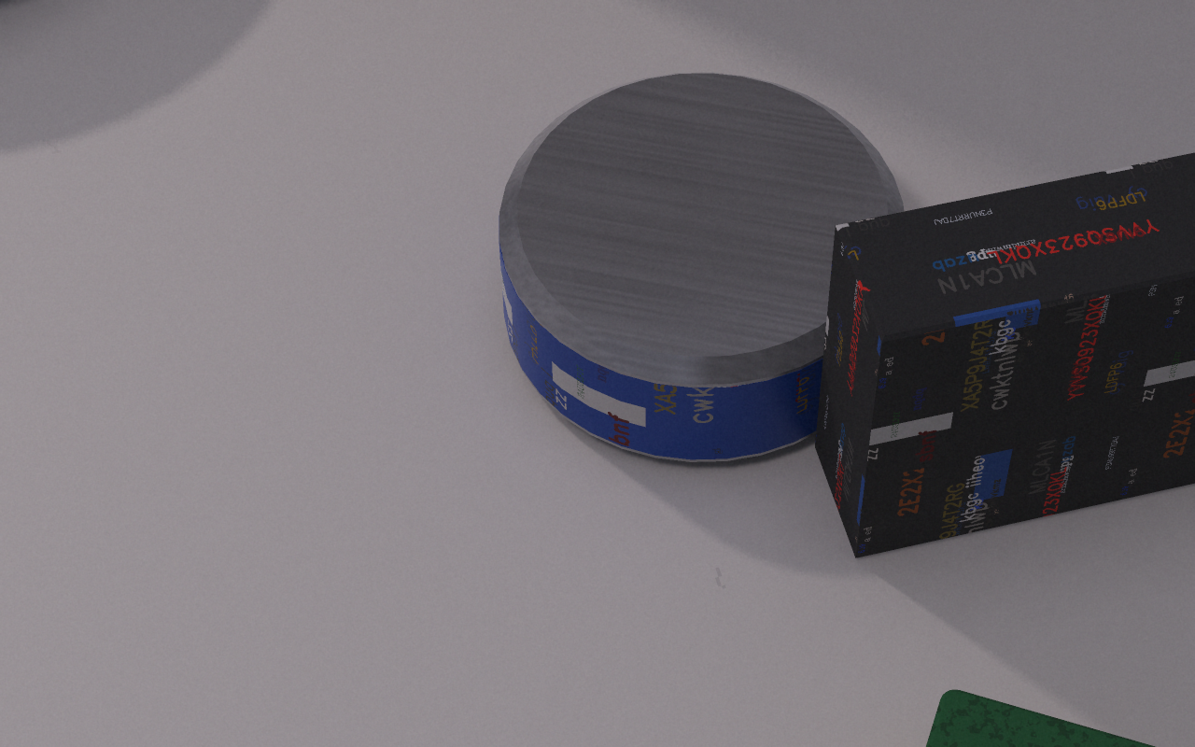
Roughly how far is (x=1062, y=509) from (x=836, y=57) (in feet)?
0.44

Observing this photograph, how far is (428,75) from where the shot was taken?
61.3 centimetres

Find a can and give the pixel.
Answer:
(683, 260)

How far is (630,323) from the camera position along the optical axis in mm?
523

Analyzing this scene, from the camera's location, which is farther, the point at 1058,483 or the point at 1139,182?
the point at 1058,483

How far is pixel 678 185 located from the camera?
1.788 feet

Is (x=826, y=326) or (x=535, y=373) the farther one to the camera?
(x=535, y=373)

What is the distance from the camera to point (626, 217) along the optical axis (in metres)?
0.54

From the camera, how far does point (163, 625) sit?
0.52 m

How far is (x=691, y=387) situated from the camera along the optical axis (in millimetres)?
520

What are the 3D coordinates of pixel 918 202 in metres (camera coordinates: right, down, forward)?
(0.072, -0.039, 0.587)

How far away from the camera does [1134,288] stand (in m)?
0.48

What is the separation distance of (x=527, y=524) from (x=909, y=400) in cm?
9.1

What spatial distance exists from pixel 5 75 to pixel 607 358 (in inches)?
7.16

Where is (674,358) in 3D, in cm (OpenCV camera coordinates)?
(1.5, -0.3, 51.9)

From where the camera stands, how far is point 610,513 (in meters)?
0.54

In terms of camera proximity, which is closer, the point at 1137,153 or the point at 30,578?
the point at 30,578

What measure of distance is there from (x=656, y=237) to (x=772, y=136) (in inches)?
1.46
